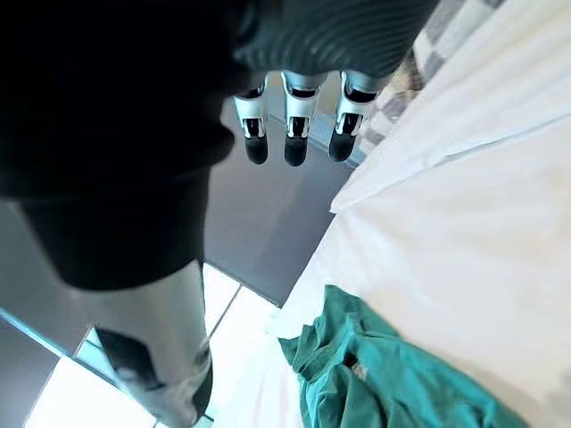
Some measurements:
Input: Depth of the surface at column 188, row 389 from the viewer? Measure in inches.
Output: 2.8
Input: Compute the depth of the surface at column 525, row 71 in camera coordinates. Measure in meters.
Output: 0.226
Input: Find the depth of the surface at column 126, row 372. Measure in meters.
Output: 0.063
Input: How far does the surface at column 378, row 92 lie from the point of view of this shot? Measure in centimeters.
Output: 10.5
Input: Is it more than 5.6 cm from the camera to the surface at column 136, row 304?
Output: Yes
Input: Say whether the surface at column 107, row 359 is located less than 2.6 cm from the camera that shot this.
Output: No
